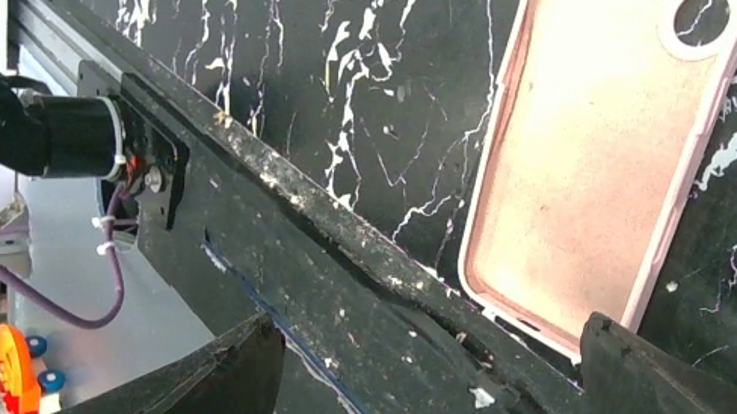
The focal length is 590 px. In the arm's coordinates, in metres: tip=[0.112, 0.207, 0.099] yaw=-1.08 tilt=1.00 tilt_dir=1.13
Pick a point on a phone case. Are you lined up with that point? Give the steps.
Phone case: at (607, 98)
Where the gripper would land if lowered straight down: (593, 281)
Gap right in the picture ≈ 0.004 m
Gap up in the picture ≈ 0.063 m
Picture right, in the arm's axes = (cos(yaw), sin(yaw)) = (cos(-1.08), sin(-1.08)) = (0.471, -0.882)
Picture up, in the arm's axes = (-sin(yaw), cos(yaw)) = (0.882, 0.471)
Move = gap right × picture right + gap up × picture up = 0.004 × (0.471, -0.882) + 0.063 × (0.882, 0.471) = (0.057, 0.026) m
Target = tip + move = (0.112, 0.207) + (0.057, 0.026) = (0.169, 0.233) m
Distance to move = √(0.057² + 0.026²) = 0.063 m
Lined up (within 0.02 m)? 0.063 ≥ 0.02, so no
